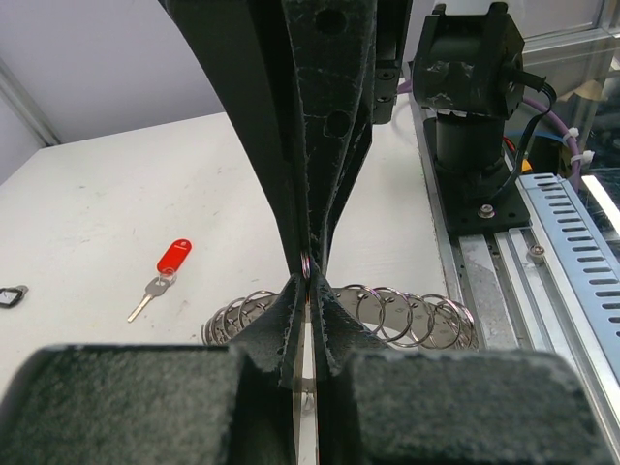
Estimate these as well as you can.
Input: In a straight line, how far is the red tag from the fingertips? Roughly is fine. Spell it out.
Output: twenty-nine centimetres
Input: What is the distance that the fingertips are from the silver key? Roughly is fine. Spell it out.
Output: twenty-eight centimetres
